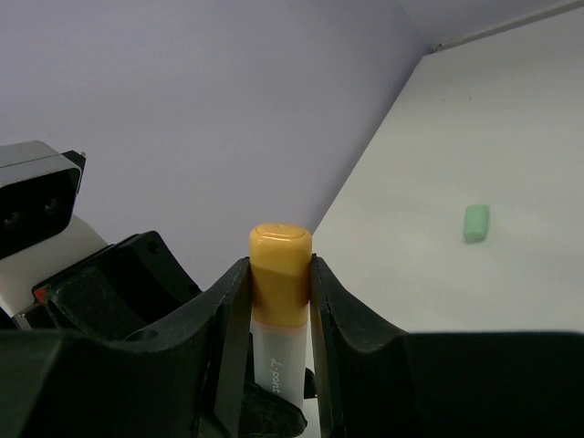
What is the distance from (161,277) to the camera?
7.19 inches

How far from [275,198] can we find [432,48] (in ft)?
1.479

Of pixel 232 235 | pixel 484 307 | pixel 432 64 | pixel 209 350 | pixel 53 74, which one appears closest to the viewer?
pixel 209 350

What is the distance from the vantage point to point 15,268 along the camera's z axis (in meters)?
0.156

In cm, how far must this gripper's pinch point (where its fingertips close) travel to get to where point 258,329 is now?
2.8

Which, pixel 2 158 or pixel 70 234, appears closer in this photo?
pixel 2 158

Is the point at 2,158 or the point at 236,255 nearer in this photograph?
the point at 2,158

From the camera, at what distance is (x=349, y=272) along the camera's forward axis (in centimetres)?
53.3

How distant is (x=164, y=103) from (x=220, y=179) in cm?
14.2

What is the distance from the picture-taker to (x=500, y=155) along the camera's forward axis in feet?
1.448

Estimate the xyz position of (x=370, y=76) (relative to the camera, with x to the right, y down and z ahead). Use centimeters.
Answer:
(14.6, -27.6, 68.2)

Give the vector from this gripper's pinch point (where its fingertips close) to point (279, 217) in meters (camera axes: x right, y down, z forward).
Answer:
(-0.020, -0.026, 0.505)

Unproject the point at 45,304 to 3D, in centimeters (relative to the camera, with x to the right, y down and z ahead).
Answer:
(-10.4, 3.5, 14.9)

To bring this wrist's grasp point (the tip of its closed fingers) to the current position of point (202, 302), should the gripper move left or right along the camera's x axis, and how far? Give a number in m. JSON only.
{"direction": "left", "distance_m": 0.020}

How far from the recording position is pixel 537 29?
20.27 inches

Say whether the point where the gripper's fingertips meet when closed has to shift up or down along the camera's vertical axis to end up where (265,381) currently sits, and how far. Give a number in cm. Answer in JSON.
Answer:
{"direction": "down", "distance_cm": 5.4}

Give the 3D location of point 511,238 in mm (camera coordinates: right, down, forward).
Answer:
(227, 18, 373)

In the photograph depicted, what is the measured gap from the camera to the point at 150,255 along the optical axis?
7.31 inches

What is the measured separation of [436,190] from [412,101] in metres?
0.241

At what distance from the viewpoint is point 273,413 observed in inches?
6.55

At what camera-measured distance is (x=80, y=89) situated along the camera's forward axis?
49.3cm

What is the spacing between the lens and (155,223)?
0.566 meters

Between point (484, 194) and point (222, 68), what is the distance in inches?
16.68

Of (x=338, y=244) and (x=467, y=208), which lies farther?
(x=338, y=244)

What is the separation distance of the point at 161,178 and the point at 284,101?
243mm

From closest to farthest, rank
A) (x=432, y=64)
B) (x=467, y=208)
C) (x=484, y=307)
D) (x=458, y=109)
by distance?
(x=484, y=307) < (x=467, y=208) < (x=458, y=109) < (x=432, y=64)

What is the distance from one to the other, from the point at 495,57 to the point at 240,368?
2.048ft
